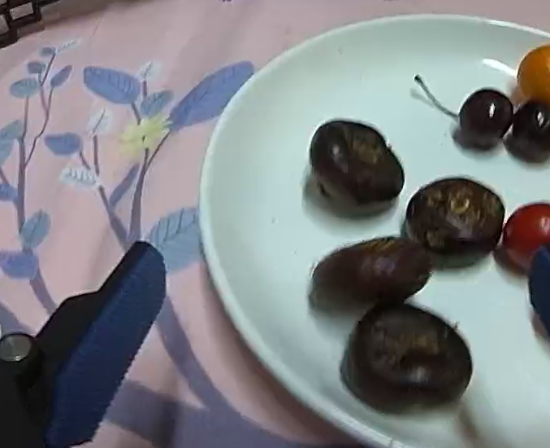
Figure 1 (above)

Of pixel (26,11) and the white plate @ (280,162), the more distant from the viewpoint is pixel (26,11).
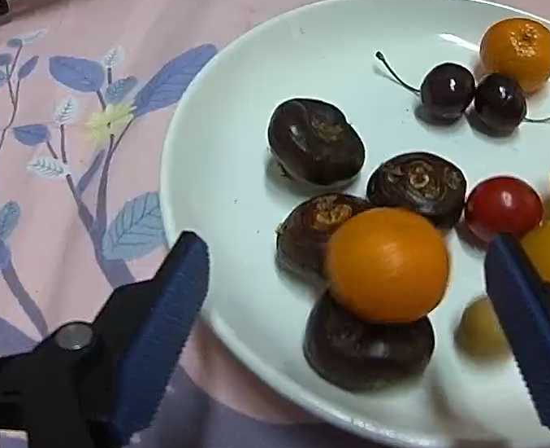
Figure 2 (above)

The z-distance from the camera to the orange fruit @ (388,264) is 6 inches.
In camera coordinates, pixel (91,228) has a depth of 9 inches.
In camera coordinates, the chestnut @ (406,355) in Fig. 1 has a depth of 6 inches.
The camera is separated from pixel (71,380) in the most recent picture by 3 inches.
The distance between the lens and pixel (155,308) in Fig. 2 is 4 inches.
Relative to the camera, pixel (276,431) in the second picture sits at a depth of 7 inches.
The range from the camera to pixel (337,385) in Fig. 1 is 6 inches.
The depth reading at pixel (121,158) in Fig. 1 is 10 inches.
